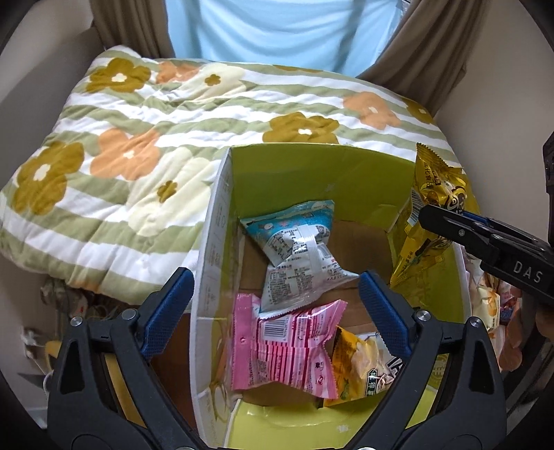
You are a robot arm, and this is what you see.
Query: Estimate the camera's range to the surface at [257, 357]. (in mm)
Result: 180 millimetres
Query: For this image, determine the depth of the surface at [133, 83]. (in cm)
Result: 62 centimetres
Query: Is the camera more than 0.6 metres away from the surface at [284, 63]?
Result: yes
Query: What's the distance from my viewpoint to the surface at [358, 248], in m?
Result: 0.30 metres
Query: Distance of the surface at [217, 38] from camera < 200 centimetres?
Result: yes
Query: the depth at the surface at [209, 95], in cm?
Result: 72 centimetres
